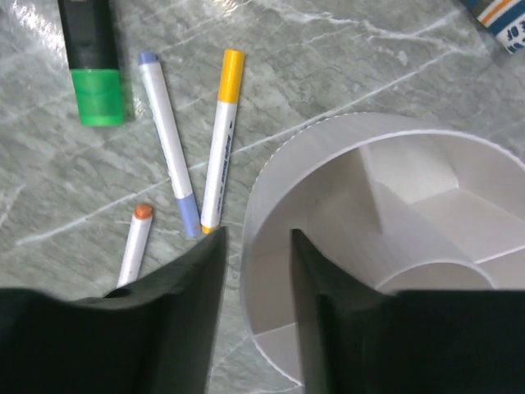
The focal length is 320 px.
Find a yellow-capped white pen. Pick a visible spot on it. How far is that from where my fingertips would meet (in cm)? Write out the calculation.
Where the fingertips would meet: at (256, 235), depth ≈ 14.9 cm
Yellow-capped white pen: at (221, 139), depth ≈ 20.8 cm
Ahead = object depth - fingertip depth = 20.8 - 14.9 = 5.9 cm
Right of the fingertips ≈ -2.5 cm
Down from the fingertips ≈ -5.4 cm
Straight-line distance = √(ahead² + right² + down²) = √(5.9² + (-2.5)² + (-5.4)²) = 8.4 cm
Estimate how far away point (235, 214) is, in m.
0.24
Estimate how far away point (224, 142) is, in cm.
20.8
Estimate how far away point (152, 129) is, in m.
0.21
